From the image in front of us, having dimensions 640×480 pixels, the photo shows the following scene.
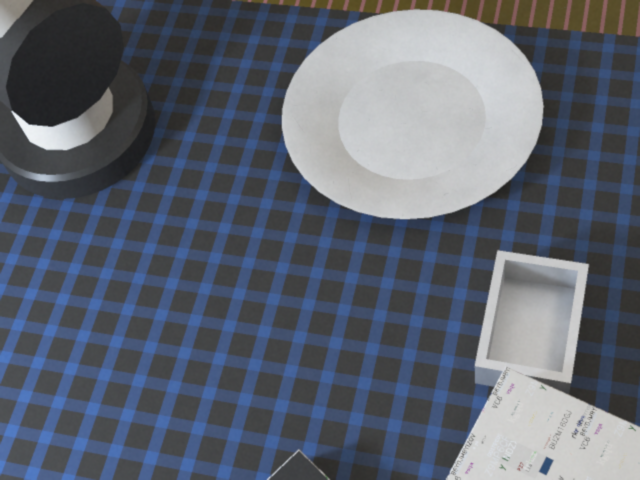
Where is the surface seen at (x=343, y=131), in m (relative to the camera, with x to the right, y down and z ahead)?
(0.020, -0.094, 0.934)

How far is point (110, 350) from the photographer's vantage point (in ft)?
2.818

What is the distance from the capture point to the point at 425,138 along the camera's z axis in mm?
919

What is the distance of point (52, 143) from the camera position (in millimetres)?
917

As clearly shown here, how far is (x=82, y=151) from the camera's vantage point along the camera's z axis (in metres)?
0.920

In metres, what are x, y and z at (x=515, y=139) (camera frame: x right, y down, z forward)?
(0.161, -0.083, 0.895)

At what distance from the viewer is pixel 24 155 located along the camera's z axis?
0.926 meters

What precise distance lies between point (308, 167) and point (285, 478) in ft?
0.885

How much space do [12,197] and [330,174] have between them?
0.927 feet

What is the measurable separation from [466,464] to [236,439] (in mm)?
186

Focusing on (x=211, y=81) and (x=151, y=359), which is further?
(x=211, y=81)

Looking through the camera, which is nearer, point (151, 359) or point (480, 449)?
point (480, 449)

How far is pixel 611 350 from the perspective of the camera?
0.805 meters

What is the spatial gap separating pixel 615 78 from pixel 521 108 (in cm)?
9.1

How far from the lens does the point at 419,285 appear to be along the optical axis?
85.3 centimetres

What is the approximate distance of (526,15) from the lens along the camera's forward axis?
199.7 centimetres

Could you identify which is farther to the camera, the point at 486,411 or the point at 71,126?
the point at 71,126

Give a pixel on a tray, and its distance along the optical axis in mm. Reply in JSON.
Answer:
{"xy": [532, 319], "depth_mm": 822}
